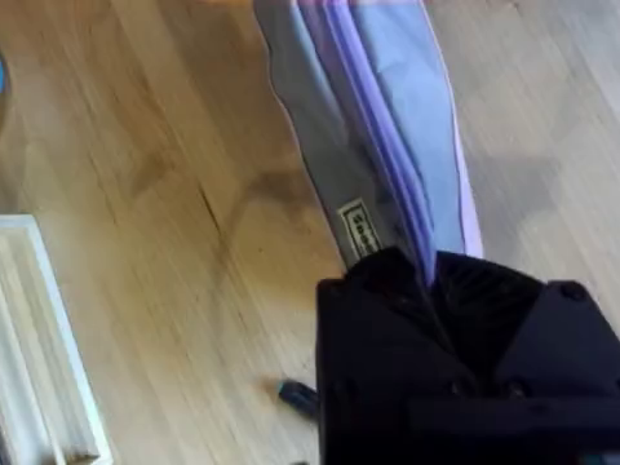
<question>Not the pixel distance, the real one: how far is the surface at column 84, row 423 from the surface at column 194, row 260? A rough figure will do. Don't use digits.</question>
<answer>One hundred thirty-nine millimetres.</answer>
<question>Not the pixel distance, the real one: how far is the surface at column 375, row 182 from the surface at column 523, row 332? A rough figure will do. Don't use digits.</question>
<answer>Seventy-nine millimetres.</answer>
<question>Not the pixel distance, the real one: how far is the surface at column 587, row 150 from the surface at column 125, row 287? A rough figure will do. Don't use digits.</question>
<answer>Two hundred ninety-five millimetres.</answer>
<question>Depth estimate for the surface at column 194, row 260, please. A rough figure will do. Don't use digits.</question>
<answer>Three hundred nine millimetres.</answer>
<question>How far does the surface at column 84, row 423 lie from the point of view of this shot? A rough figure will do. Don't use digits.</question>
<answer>Three hundred twenty-two millimetres.</answer>
